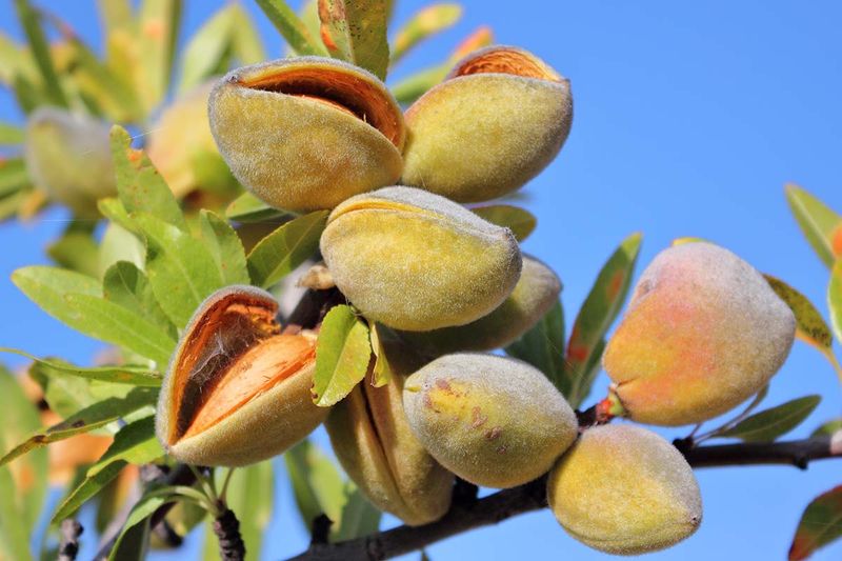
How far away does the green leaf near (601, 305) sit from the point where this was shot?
approx. 344 mm
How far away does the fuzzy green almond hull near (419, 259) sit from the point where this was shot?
approx. 275 mm
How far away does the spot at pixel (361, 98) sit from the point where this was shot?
approx. 294 mm
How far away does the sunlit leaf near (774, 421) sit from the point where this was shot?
approx. 335 mm
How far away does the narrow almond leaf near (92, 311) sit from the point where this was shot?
approx. 316 mm
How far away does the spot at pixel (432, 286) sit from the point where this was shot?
approx. 275 mm
